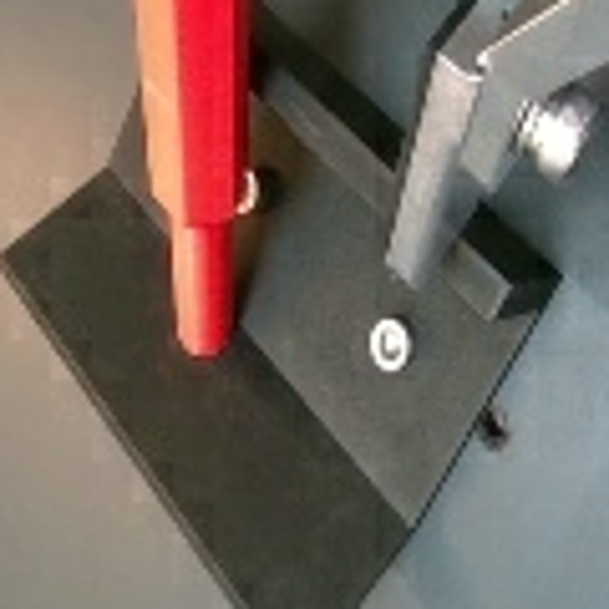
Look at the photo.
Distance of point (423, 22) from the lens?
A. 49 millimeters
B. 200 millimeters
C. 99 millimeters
B.
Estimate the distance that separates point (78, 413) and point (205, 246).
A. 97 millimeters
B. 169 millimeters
A.
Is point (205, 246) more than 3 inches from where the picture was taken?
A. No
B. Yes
B.
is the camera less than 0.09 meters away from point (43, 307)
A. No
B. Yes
A.
